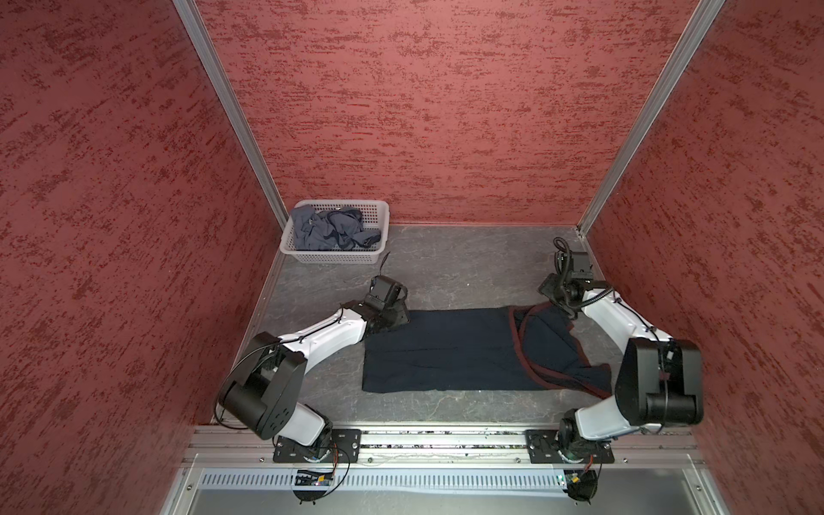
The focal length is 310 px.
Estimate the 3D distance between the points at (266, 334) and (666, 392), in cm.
58.9
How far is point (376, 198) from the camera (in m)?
1.170
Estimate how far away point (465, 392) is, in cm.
84.0
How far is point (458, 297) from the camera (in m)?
1.037
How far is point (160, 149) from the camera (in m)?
0.674
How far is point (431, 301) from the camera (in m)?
1.026
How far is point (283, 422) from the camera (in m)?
0.467
